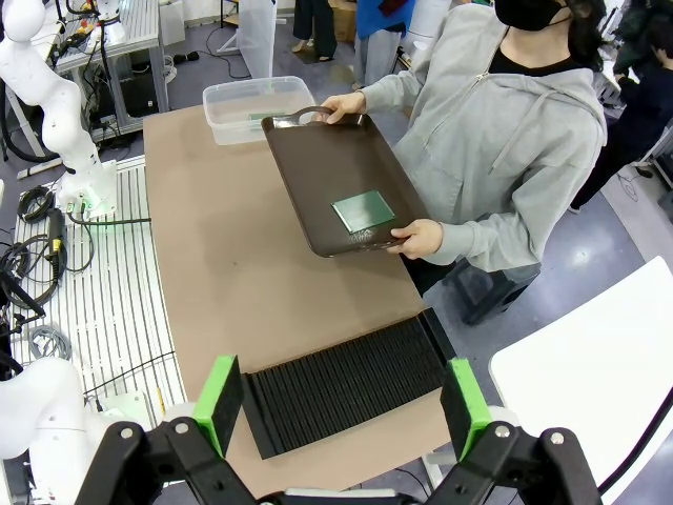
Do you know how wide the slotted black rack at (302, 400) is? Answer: The span of the slotted black rack at (302, 400) from edge to edge is 17cm.
